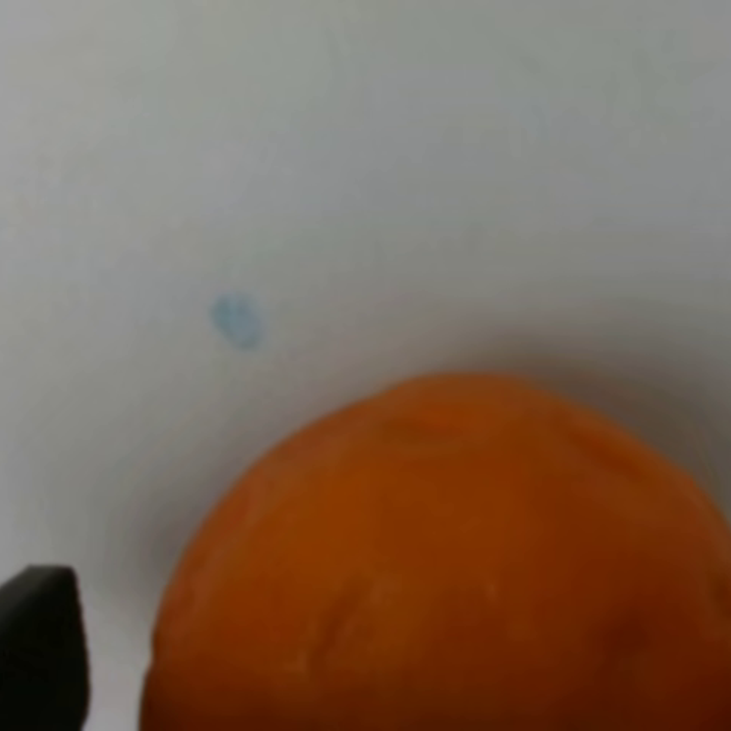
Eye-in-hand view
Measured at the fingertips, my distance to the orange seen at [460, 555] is 1.1 in.
